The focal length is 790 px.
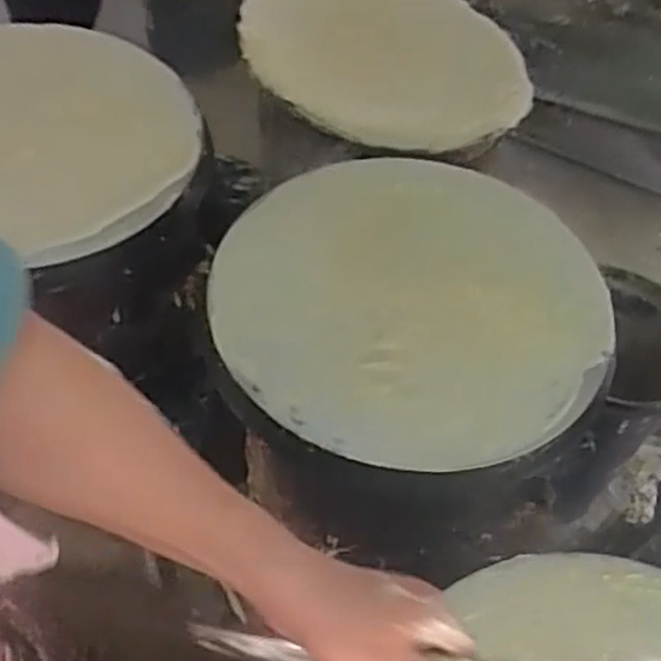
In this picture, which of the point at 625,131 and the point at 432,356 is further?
the point at 625,131

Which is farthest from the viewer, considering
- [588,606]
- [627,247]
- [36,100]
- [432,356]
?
[627,247]

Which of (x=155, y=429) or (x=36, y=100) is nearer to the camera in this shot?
(x=155, y=429)

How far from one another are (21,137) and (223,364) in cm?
49.6

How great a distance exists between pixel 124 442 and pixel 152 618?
1030mm

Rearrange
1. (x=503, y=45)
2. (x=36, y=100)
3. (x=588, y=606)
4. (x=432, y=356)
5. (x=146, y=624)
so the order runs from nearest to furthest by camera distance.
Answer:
(x=588, y=606) < (x=432, y=356) < (x=36, y=100) < (x=503, y=45) < (x=146, y=624)

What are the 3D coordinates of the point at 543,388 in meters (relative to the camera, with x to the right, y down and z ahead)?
(0.198, 0.054, 0.722)

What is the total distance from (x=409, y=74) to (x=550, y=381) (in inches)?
21.19

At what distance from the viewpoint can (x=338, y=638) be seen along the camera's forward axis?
0.403 meters

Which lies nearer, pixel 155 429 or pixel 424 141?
pixel 155 429

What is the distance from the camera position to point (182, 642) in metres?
1.300

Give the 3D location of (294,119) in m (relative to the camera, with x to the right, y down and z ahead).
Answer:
(-0.045, -0.269, 1.048)

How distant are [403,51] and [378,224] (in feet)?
1.347

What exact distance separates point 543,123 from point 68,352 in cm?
204.5

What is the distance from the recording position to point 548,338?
2.452 ft

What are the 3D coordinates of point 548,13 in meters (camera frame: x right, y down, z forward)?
(0.664, -0.956, 2.451)

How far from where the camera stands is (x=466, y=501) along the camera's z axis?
0.741 metres

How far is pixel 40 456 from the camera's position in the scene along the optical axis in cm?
41.9

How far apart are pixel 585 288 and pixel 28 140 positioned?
701mm

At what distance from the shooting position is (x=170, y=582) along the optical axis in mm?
1385

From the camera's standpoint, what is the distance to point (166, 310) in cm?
93.3

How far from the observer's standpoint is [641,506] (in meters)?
0.840

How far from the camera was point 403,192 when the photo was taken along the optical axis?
2.824 feet
